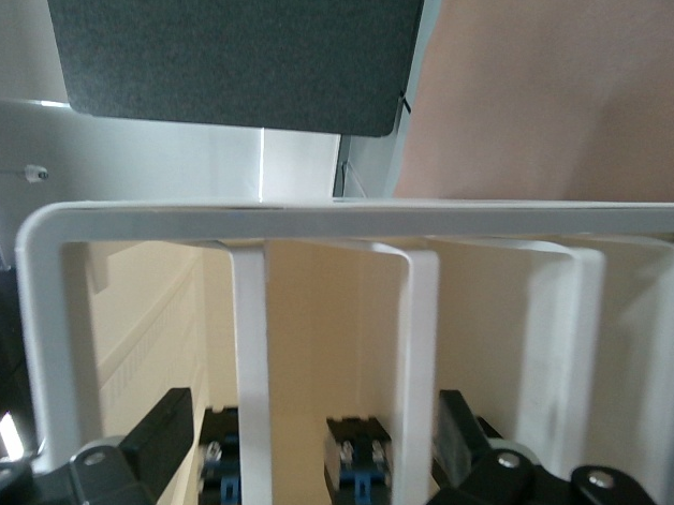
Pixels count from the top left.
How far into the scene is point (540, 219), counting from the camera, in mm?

about 166 mm

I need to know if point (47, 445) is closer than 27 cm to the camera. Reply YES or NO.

YES

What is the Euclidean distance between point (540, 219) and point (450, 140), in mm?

about 338 mm

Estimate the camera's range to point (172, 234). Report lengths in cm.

about 13.9 cm

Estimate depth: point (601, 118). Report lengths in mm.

about 273 mm

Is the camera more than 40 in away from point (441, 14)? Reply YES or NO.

NO

